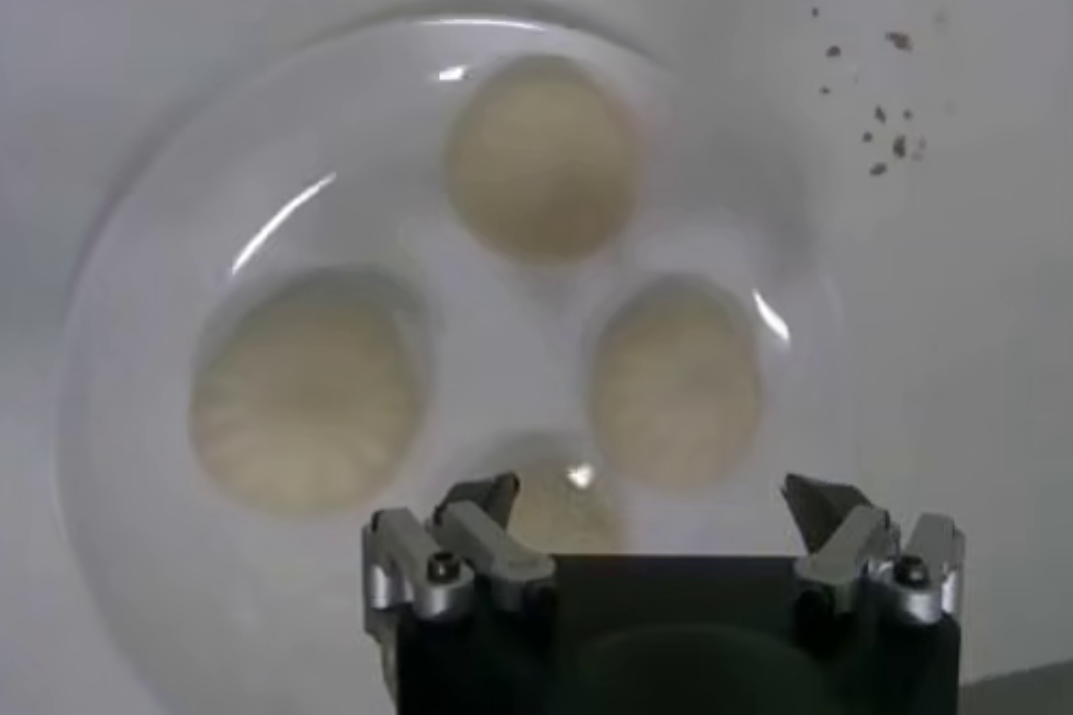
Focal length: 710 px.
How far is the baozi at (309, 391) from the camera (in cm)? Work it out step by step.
True size: about 9.9 cm
Edge pixels: (309, 274), (309, 517)
Apparent size = 517 - 274 = 243 px
Depth = focal length * true size / apparent size = 710 * 9.9 / 243 = 28.9 cm
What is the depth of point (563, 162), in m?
0.303
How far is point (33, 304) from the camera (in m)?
0.262
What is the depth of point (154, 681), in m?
0.267
